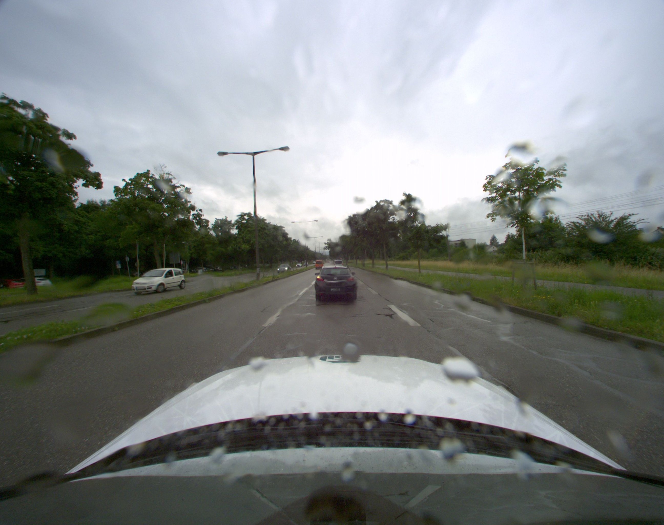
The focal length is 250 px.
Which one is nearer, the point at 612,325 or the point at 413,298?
the point at 612,325

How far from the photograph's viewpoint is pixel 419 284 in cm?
1620

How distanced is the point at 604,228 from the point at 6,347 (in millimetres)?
32757

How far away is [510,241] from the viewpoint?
98.6 ft

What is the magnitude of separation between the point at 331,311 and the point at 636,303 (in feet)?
24.7

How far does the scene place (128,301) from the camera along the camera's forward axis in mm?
12315

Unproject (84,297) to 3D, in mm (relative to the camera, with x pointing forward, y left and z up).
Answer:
(17089, 17322, -2454)

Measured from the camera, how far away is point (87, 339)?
520 centimetres

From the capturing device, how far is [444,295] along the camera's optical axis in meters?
10.9

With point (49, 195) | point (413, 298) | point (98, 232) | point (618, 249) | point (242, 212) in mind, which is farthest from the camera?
point (242, 212)

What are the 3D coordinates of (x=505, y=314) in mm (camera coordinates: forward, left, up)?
(7128, -4833, -1505)

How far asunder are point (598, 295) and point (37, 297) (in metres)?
26.0

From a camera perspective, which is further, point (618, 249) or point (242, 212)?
point (242, 212)

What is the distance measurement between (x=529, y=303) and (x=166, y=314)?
10.9 metres

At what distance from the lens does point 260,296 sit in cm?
1172

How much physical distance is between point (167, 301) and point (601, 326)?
12073mm

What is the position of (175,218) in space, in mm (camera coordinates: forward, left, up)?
(25332, 16476, 4284)

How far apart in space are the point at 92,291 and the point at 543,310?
2616 cm

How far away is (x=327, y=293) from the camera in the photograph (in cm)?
884

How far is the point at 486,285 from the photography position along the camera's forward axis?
10.0 metres

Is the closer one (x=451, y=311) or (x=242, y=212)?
(x=451, y=311)

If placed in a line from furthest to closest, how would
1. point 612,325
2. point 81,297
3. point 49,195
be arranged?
point 81,297, point 49,195, point 612,325

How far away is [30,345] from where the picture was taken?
174 inches
